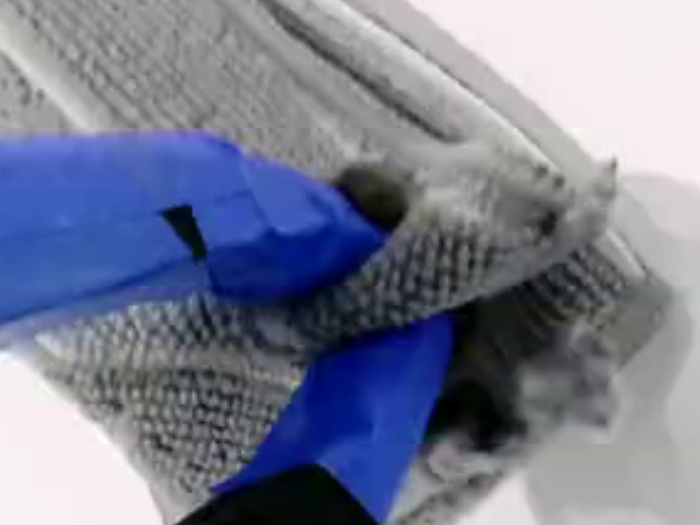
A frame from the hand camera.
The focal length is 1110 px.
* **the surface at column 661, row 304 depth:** 15.3cm
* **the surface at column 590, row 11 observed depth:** 14.8cm
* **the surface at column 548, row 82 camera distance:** 15.5cm
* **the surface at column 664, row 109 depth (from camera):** 14.5cm
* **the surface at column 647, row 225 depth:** 15.2cm
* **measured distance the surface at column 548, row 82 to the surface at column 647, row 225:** 2.5cm
